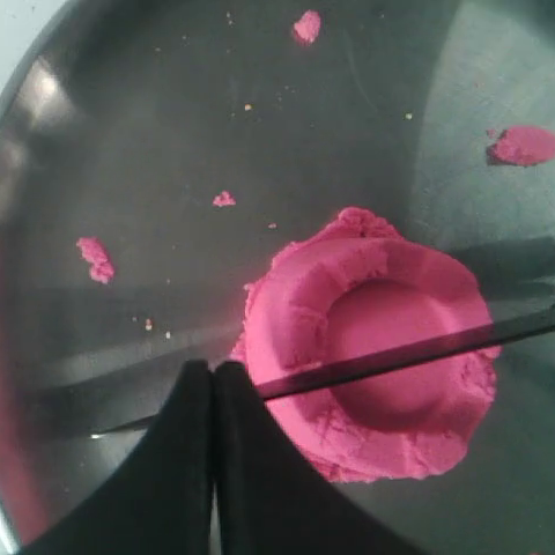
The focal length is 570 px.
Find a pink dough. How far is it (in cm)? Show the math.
Location: (523, 145)
Opposite edges: (524, 126), (524, 165)
Apparent size = 165 − 126 = 39 px
Physical size ≈ 1.4 cm
Depth = focal length × physical size ÷ apparent size = 570 × 1.4 ÷ 39 = 20.5 cm
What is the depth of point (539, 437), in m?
0.182
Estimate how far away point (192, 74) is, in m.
0.179
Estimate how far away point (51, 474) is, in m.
0.155
